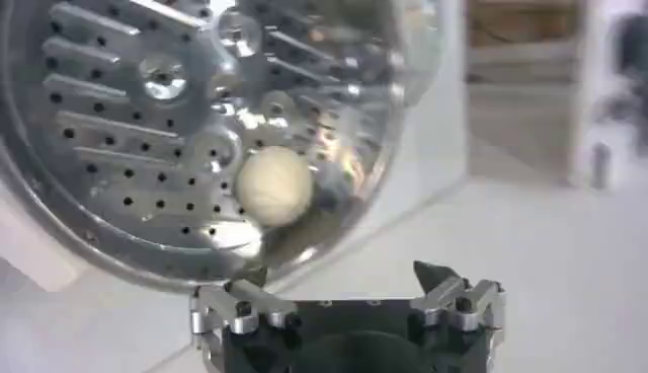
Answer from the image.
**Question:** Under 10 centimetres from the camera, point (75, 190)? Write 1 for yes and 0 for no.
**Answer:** 0

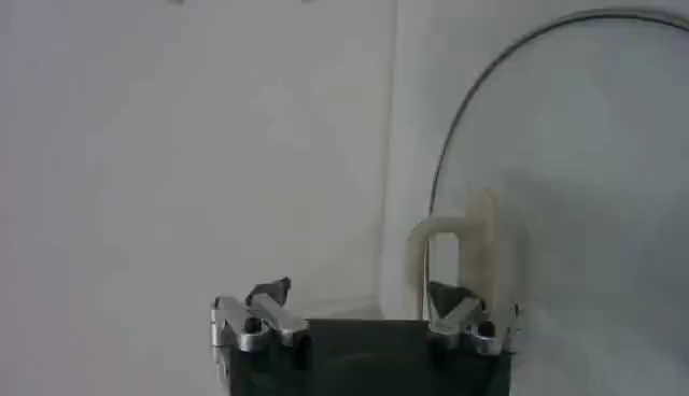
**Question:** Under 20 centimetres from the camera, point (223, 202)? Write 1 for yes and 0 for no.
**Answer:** 0

